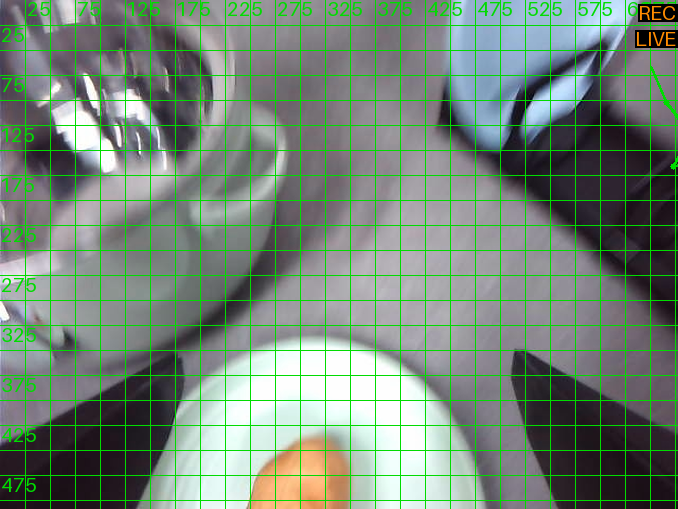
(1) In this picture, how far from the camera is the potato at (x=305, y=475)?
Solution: Roughly 25.2 centimeters.
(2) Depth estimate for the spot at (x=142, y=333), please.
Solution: It's 29.9 centimeters away.
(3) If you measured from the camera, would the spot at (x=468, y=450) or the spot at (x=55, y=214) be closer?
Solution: The closer one is the spot at (x=468, y=450).
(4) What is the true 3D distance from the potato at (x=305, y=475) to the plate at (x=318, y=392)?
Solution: approx 7.2 centimeters
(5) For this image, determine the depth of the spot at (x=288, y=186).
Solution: Roughly 41.9 centimeters.
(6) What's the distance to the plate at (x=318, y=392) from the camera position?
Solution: It's about 32.0 centimeters away.
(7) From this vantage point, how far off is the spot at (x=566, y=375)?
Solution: About 10.6 centimeters.
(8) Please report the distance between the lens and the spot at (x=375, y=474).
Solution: Its depth is about 29.5 centimeters.
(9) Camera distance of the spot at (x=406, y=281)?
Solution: The camera is 36.6 centimeters from the spot at (x=406, y=281).
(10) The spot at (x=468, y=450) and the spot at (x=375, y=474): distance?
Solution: Roughly 6.1 centimeters in a straight line.
